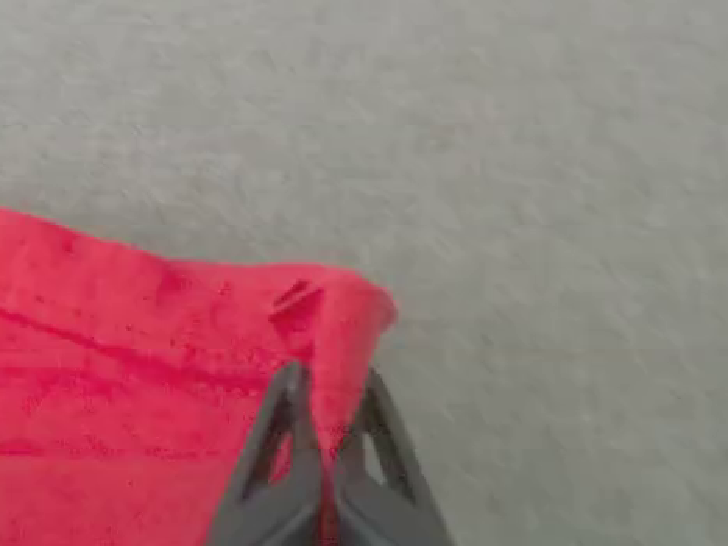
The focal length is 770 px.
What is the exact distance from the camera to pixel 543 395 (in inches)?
5.61

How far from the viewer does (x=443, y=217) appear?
0.543ft

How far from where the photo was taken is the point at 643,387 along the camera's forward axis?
0.466 ft

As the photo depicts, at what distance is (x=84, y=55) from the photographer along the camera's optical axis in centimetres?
20.2

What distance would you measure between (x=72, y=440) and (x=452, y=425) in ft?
0.230

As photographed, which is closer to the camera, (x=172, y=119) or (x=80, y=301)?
(x=80, y=301)

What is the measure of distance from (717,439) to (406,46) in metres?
0.116

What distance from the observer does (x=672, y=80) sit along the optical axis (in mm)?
183

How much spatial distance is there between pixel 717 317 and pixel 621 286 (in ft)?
0.061

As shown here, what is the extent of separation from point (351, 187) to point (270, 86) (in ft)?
0.126

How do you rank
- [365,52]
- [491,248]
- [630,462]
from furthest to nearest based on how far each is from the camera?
[365,52]
[491,248]
[630,462]

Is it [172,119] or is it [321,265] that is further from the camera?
[172,119]

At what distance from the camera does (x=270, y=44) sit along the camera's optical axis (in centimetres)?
19.9

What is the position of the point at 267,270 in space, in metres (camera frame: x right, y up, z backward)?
(-0.019, 0.001, -0.155)

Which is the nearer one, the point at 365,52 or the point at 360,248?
the point at 360,248

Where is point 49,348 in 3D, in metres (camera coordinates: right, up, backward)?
(-0.062, -0.015, -0.147)

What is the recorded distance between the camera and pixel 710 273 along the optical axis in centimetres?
15.4

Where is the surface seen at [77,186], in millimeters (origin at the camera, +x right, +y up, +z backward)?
(-66, 20, -176)

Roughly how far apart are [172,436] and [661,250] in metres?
0.103

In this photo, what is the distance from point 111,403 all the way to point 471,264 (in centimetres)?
7.6

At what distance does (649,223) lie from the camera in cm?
16.1

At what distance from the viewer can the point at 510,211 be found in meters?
0.165

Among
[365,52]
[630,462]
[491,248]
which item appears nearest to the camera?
[630,462]
